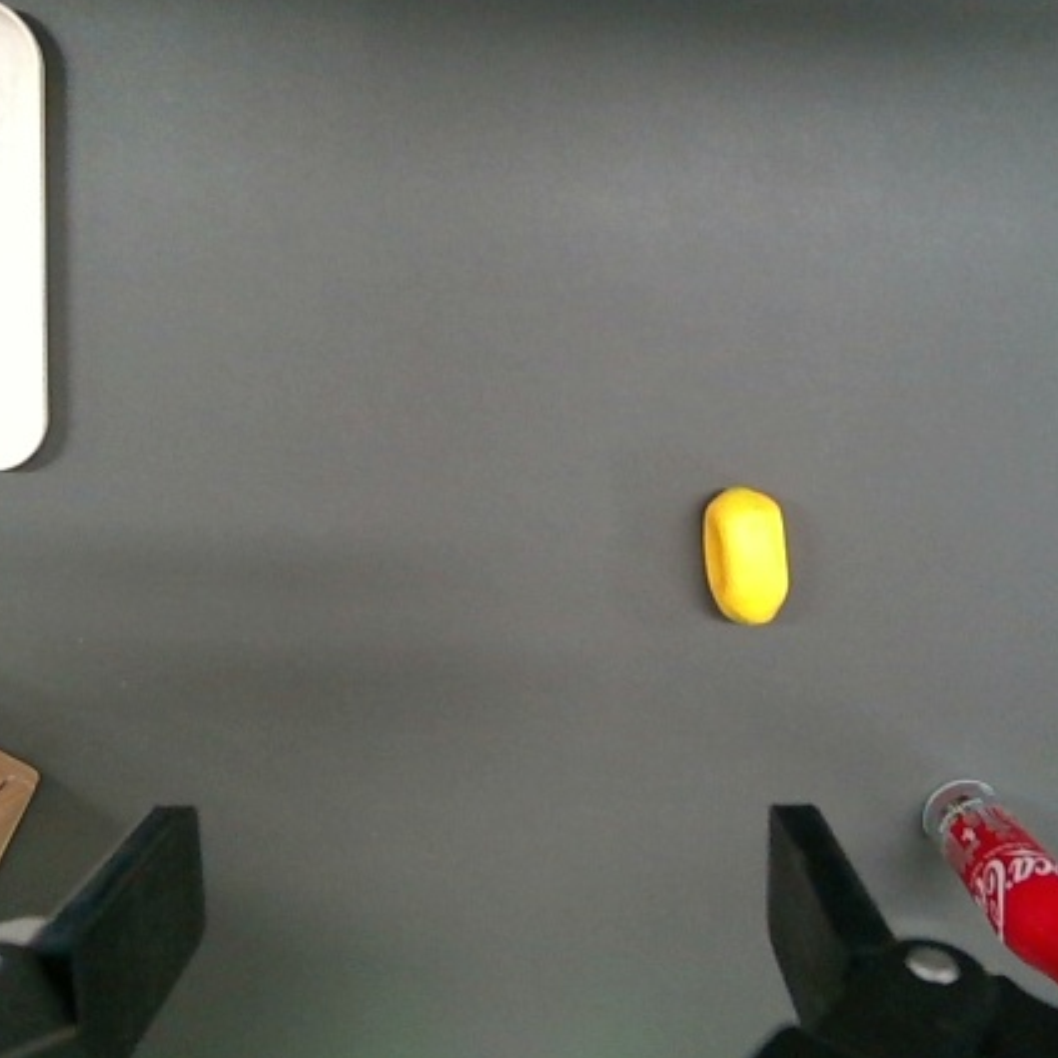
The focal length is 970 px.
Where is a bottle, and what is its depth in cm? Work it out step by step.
Position in the image: (1041, 916)
Opposite edges: (985, 911), (1052, 858)
Apparent span = sqrt((1052 - 985)**2 + (911 - 858)**2) = 85 px
Real span ~ 4.7 cm
Depth = focal length * real span / apparent span = 970 * 4.7 / 85 = 53.6 cm
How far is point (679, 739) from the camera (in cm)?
62.2
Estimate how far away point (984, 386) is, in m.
0.578
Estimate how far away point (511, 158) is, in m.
0.552
